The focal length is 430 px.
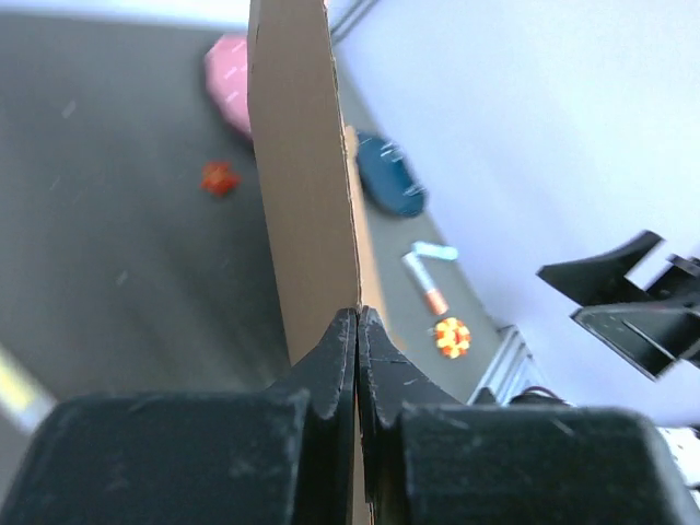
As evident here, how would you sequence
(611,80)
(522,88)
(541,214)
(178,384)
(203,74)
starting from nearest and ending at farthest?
(178,384)
(203,74)
(611,80)
(522,88)
(541,214)

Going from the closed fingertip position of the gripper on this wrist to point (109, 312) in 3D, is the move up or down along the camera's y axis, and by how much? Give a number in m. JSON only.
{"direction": "down", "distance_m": 0.025}

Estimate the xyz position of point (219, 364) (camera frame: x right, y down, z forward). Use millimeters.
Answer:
(-138, 103, 433)

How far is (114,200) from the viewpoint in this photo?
1.370 ft

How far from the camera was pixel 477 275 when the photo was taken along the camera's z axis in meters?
0.917

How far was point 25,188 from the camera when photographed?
1.206 ft

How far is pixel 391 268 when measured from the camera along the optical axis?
2.240ft

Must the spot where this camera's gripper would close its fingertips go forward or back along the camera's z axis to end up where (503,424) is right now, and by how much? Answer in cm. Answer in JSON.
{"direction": "back", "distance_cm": 11.7}

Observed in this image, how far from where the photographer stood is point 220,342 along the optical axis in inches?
17.39

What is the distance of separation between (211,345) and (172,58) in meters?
0.362

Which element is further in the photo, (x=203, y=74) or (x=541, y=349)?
(x=541, y=349)

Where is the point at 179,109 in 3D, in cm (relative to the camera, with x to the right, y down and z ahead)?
(-21.1, -18.4, 51.0)

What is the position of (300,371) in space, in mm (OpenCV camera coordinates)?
(-12, 23, 90)

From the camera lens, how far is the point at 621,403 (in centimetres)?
85.3

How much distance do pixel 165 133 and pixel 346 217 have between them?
0.417m

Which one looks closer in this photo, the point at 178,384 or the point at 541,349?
the point at 178,384

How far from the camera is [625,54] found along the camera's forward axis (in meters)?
0.644

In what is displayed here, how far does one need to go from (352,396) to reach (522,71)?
2.613ft

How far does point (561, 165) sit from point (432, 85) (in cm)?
28.4

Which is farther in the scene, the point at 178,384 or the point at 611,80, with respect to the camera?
the point at 611,80

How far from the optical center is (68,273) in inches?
14.46

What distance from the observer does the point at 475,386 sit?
2.395 feet

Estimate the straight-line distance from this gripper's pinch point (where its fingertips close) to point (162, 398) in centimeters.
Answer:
11.6

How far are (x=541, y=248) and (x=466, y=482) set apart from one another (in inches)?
34.12

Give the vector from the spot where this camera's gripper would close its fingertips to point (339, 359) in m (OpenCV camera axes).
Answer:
(-0.005, 0.003, -0.053)

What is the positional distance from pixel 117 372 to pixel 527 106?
0.732 metres

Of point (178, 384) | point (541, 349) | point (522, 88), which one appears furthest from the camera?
point (541, 349)
